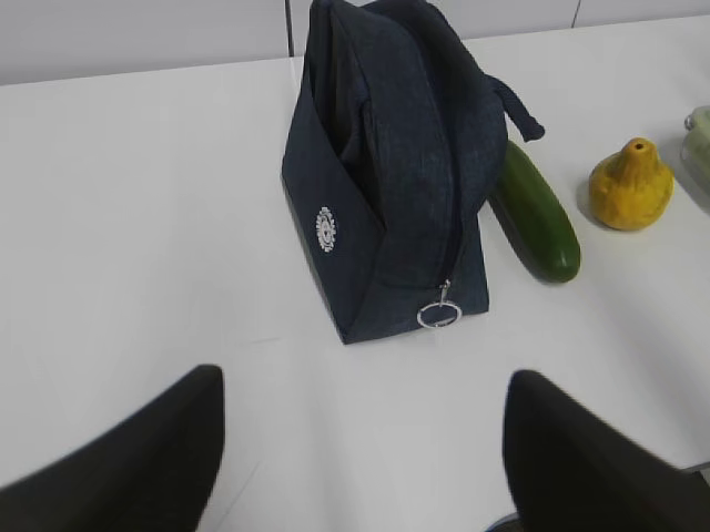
Give the end-effector-frame move to the zipped lunch bag at 388,166, all three parts. Use cm. No need to be exact.
1 right, 1 up, 19 forward

